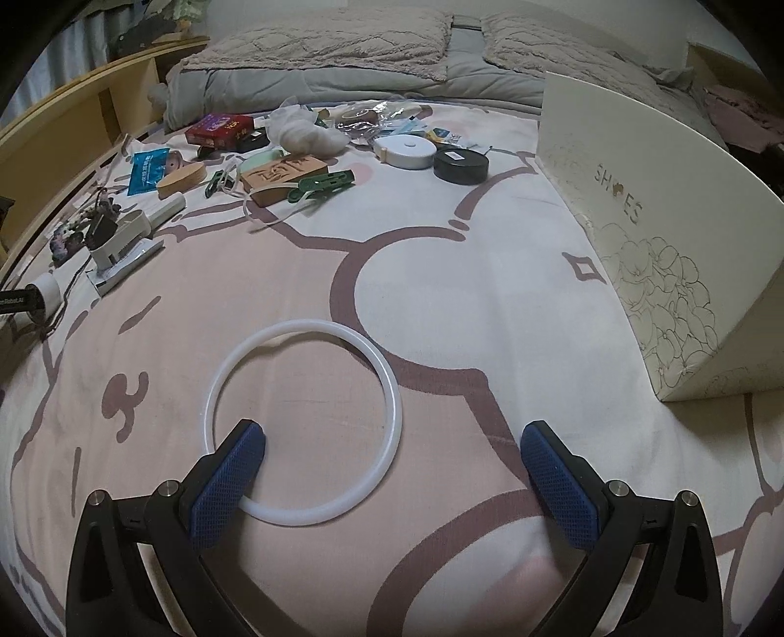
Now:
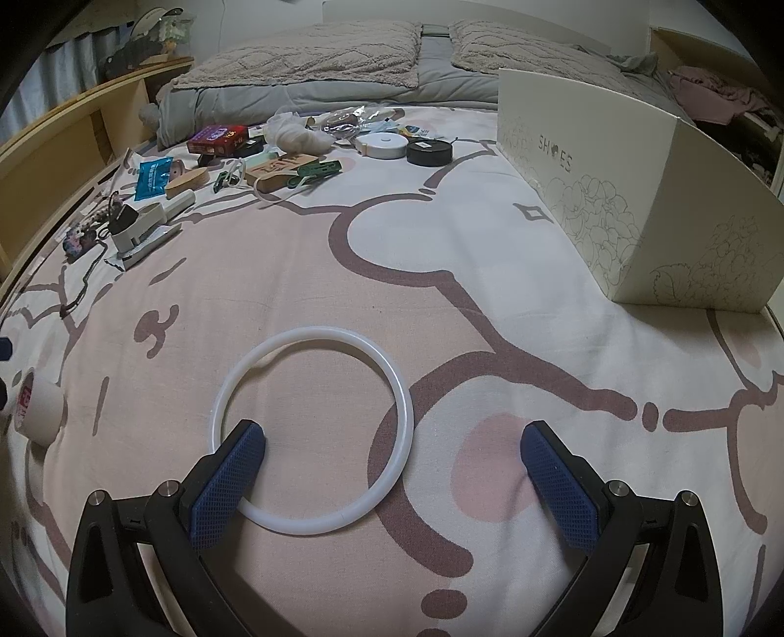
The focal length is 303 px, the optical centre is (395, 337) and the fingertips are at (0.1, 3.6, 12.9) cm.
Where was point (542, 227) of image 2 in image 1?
[594, 293]
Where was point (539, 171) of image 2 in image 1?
[591, 206]
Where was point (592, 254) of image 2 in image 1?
[649, 337]
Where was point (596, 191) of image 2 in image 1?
[670, 263]
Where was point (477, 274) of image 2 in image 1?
[514, 375]
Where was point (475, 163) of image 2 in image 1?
[513, 185]
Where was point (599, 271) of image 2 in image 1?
[653, 361]
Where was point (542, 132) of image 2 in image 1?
[601, 162]
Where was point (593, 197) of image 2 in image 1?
[665, 270]
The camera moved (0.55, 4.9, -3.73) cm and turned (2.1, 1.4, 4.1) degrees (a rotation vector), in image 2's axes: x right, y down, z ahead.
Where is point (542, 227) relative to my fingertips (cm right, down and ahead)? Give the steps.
In image 1: (594, 293)
Lens distortion: too large to triangulate
Depth by eye ≈ 18.7 cm
Right of the camera ≈ 10.5 cm
Down from the camera ≈ -7.8 cm
From the fingertips = (right, down, depth) - fingertips = (10.5, -7.8, 18.7) - (0.1, 3.6, 12.9) = (10.4, -11.4, 5.8) cm
Between the fingers? no
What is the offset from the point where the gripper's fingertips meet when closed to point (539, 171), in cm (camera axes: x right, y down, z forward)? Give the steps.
In image 1: (591, 206)
Lens distortion: too large to triangulate
Depth by eye ≈ 22.0 cm
Right of the camera ≈ 13.0 cm
Down from the camera ≈ -14.9 cm
From the fingertips = (right, down, depth) - fingertips = (13.0, -14.9, 22.0) - (0.1, 3.6, 12.9) = (12.9, -18.5, 9.1) cm
Between the fingers? no
